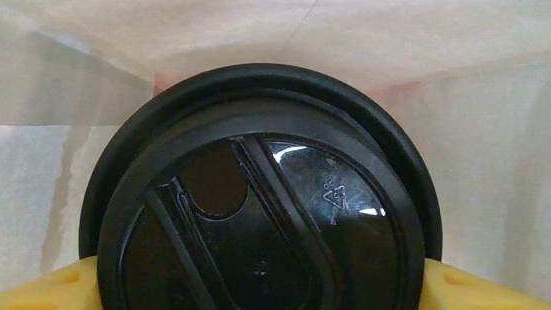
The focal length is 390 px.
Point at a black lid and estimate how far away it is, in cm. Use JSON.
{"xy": [261, 248], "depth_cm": 8.2}
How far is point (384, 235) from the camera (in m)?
0.08
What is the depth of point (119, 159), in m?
0.09
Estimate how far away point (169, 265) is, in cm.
8.1
